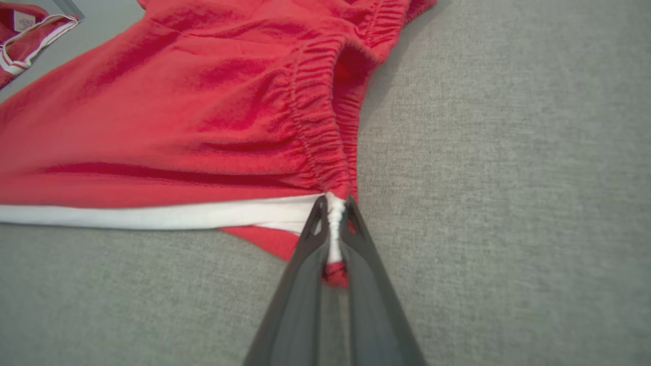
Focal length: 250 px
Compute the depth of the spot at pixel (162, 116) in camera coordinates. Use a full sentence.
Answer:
The spot at pixel (162, 116) is at a depth of 14.8 centimeters.
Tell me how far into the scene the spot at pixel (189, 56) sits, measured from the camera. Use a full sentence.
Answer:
The z-distance from the camera to the spot at pixel (189, 56) is 16.5 centimeters.
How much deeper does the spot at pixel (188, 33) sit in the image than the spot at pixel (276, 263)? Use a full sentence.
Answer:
Relative to the spot at pixel (276, 263), the spot at pixel (188, 33) is further back by 8.0 centimeters.
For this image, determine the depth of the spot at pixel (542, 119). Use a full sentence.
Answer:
The image puts the spot at pixel (542, 119) at a depth of 10.2 centimeters.
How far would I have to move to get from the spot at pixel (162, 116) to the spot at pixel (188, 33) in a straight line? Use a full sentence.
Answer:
A straight line from the spot at pixel (162, 116) to the spot at pixel (188, 33) would be 7.6 centimeters long.
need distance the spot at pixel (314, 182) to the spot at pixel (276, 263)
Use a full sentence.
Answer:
Going straight from the spot at pixel (314, 182) to the spot at pixel (276, 263) covers 3.6 centimeters.
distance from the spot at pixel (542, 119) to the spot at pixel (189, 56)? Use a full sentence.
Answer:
The segment joining the spot at pixel (542, 119) and the spot at pixel (189, 56) has a length of 20.0 centimeters.
